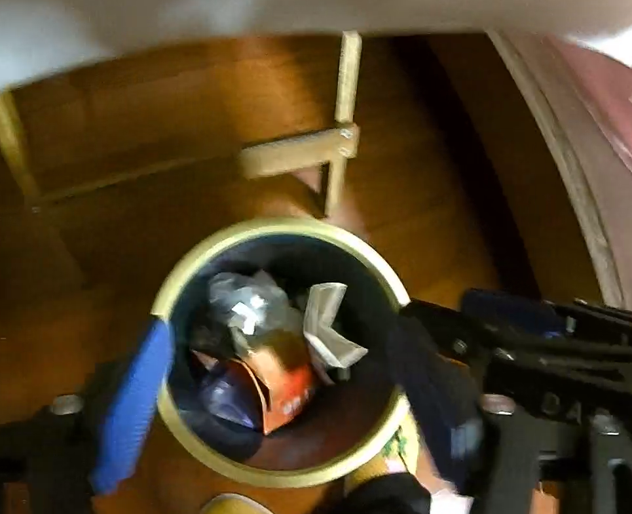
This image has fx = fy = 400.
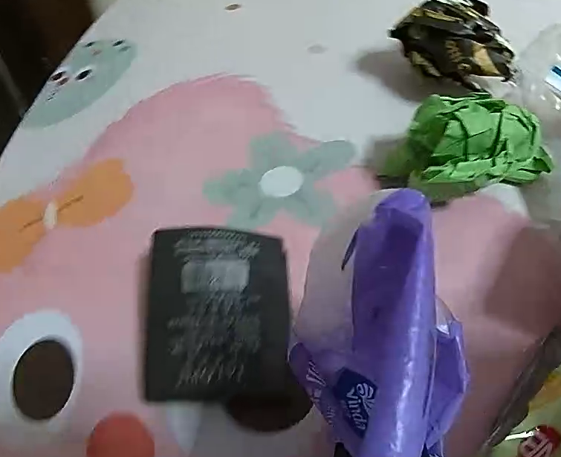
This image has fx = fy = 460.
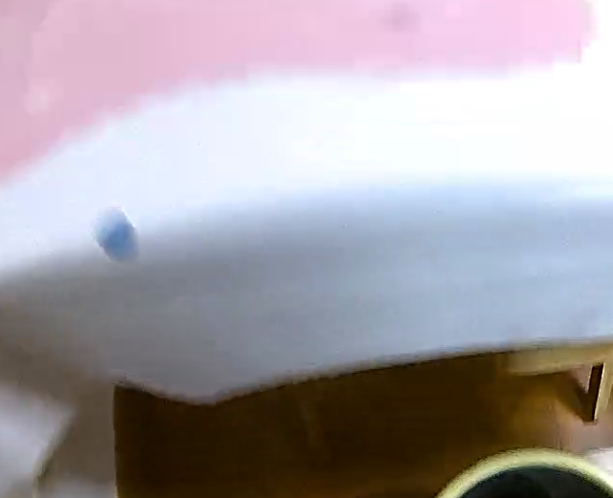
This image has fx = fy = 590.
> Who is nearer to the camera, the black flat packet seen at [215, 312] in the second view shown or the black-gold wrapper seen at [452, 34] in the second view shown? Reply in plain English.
The black flat packet is the nearer one.
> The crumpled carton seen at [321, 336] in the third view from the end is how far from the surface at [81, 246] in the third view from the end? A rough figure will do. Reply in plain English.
360 millimeters or so.
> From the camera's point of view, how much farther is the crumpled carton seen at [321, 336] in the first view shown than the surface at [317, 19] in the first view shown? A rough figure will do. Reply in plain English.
Something like 351 millimeters.
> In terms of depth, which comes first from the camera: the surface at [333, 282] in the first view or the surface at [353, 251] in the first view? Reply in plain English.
The surface at [353, 251] in the first view, by the look of it.
